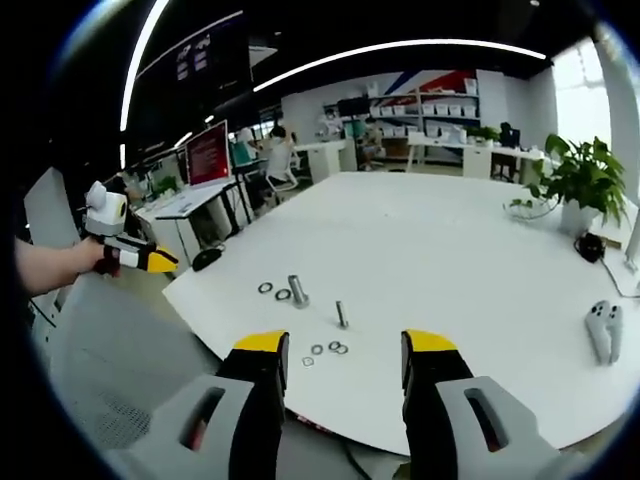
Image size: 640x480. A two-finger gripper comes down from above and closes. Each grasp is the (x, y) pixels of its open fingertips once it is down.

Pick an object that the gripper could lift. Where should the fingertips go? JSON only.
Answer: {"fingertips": [[285, 294], [308, 284]]}

